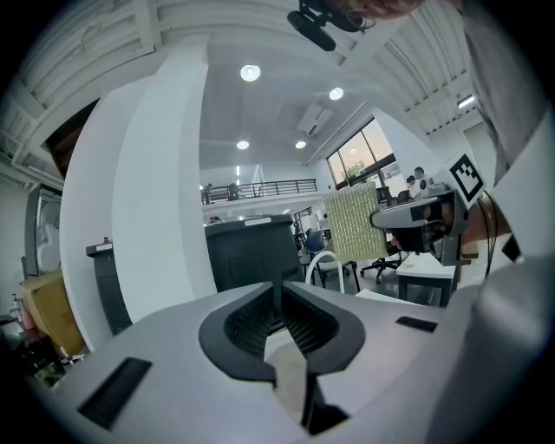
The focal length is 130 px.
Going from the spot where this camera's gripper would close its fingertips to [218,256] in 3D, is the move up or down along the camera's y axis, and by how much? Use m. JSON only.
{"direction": "down", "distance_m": 0.109}

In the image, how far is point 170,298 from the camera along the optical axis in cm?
22.6

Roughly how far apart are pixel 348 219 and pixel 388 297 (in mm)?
632

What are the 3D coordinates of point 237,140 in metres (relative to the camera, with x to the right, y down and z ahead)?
(-1.588, -3.182, 4.636)

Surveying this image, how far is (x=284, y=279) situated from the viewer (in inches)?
25.66

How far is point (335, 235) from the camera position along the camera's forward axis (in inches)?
8.20

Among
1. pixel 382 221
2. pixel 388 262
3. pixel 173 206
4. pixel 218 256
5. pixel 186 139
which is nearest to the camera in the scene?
pixel 382 221

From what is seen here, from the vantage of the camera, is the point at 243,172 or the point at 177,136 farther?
the point at 243,172

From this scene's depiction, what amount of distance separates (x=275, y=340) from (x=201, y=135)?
5.64m

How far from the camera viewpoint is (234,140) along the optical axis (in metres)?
4.60

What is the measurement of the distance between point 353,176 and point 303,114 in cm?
346.7

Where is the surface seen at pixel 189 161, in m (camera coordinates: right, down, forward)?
(-0.296, -0.197, 0.374)

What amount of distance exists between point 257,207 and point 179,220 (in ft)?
19.53

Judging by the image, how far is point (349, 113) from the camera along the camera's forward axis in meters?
3.73

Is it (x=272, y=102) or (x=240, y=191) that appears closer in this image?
(x=272, y=102)

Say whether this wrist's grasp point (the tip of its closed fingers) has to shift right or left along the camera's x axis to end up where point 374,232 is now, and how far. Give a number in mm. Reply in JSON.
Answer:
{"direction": "right", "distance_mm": 142}

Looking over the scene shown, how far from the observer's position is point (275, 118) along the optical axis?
13.337 ft

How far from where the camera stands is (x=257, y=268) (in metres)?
0.60

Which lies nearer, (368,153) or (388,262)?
(388,262)

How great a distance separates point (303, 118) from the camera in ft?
13.97

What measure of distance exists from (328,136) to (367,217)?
6379mm

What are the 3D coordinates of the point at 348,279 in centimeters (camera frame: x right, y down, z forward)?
(116.3, 98.4, 188.2)

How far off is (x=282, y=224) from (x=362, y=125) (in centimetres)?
619.5

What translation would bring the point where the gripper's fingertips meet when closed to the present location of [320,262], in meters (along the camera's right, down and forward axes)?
(0.469, 0.417, 1.253)

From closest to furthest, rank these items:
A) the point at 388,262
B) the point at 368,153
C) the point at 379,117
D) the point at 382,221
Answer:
1. the point at 382,221
2. the point at 388,262
3. the point at 379,117
4. the point at 368,153

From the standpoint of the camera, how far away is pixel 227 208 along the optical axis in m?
5.73

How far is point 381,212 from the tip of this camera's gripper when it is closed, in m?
0.16
